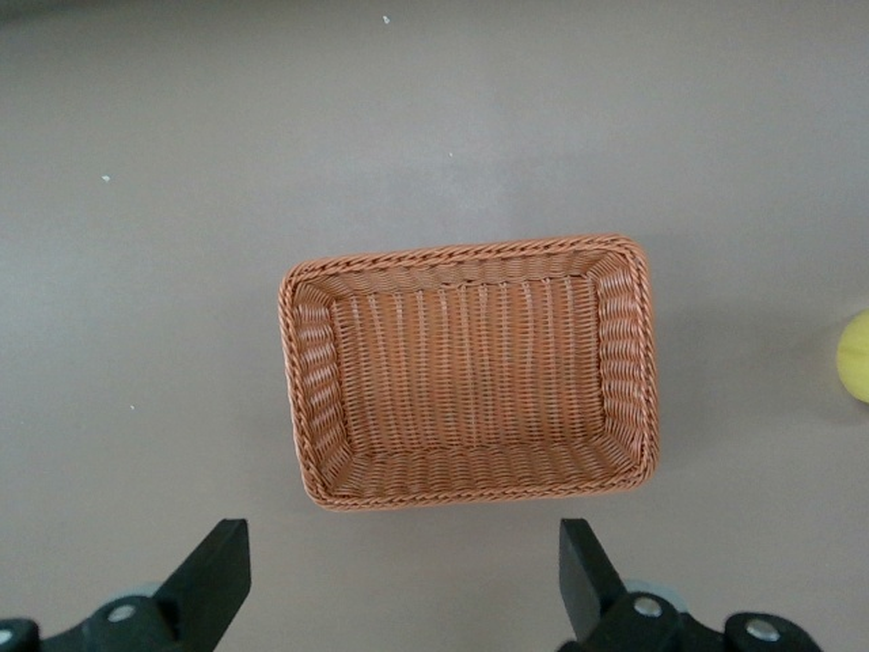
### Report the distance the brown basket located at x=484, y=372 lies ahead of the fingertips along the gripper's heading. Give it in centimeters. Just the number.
38.3

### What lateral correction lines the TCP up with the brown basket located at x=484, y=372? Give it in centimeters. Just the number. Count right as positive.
+5.7

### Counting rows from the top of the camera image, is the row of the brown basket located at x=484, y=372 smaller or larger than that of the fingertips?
smaller

